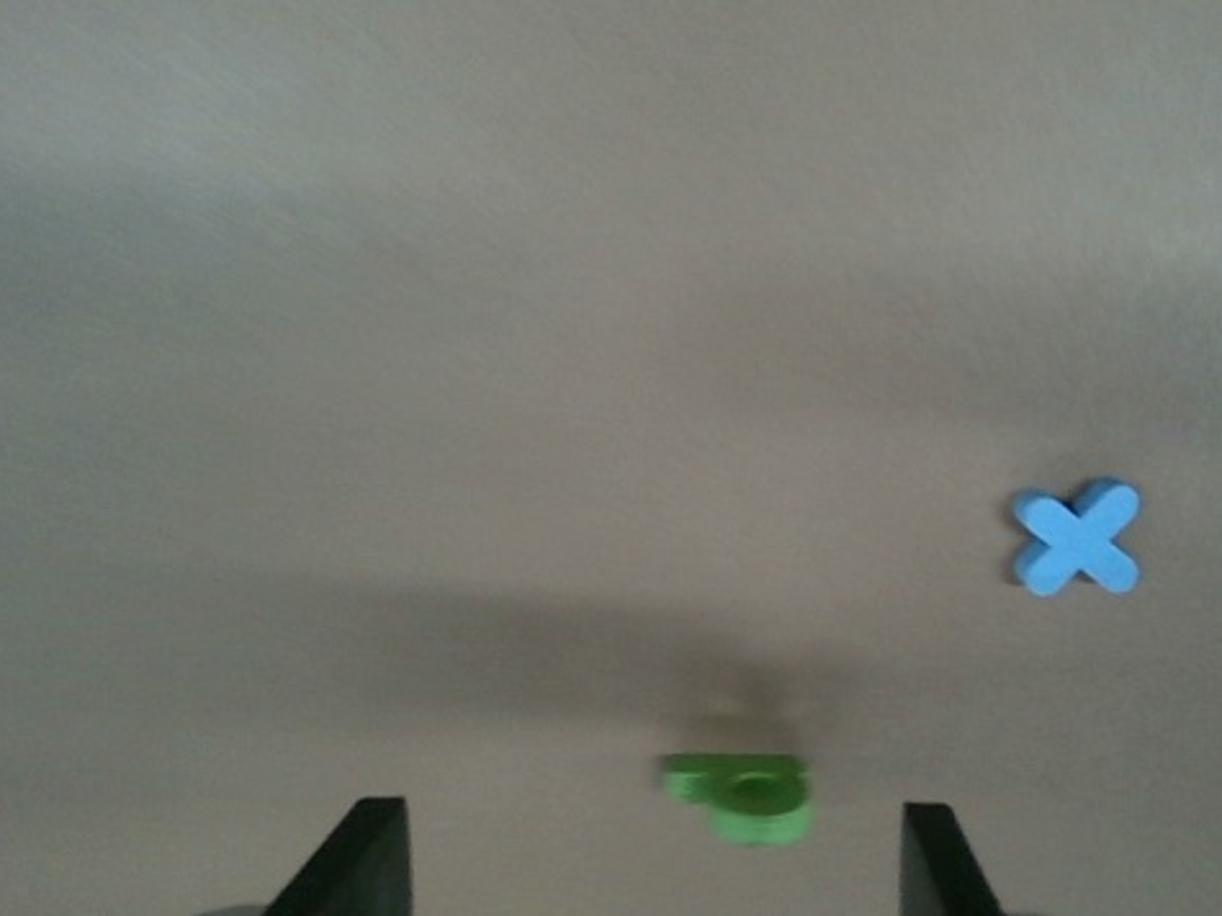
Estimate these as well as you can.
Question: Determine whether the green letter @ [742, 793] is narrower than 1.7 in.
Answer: yes

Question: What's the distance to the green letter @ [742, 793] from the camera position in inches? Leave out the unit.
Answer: 8.8

